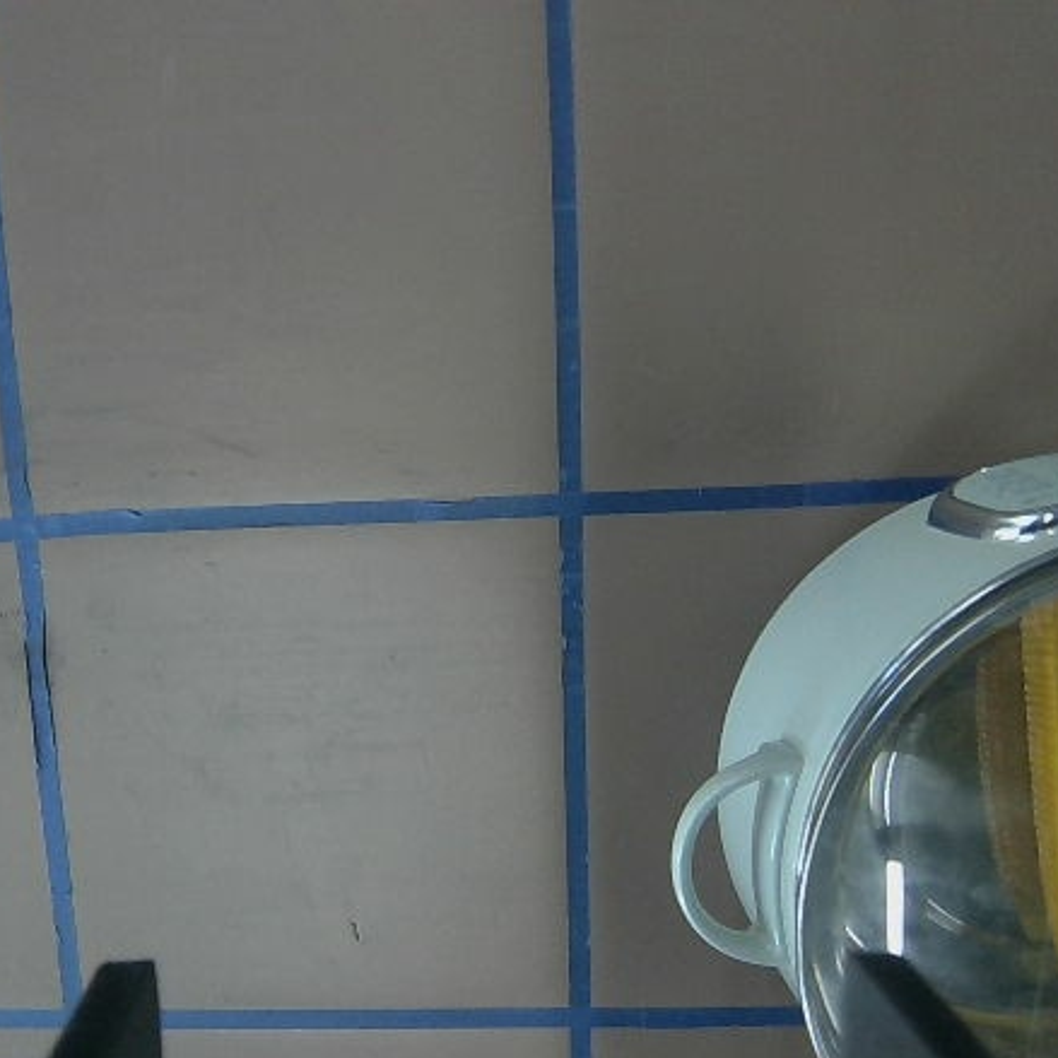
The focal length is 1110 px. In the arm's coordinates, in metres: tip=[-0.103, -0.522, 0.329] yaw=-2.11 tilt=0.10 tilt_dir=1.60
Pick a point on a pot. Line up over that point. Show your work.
Pot: at (835, 700)
Spot straight below the gripper: (497, 593)
Error right in the picture ≈ 0.112 m
Error up in the picture ≈ -0.017 m
Picture right, in the arm's axes = (cos(yaw), sin(yaw)) = (cos(-2.11), sin(-2.11)) = (-0.513, -0.858)
Picture up, in the arm's axes = (-sin(yaw), cos(yaw)) = (0.858, -0.513)
Move = error right × picture right + error up × picture up = 0.112 × (-0.513, -0.858) + (-0.017) × (0.858, -0.513) = (-0.072, -0.087) m
Target = tip + move = (-0.103, -0.522) + (-0.072, -0.087) = (-0.175, -0.609) m
Distance to move = √((-0.072)² + (-0.087)²) = 0.113 m
Lined up already (within 0.02 m)? 0.113 ≥ 0.02, so no
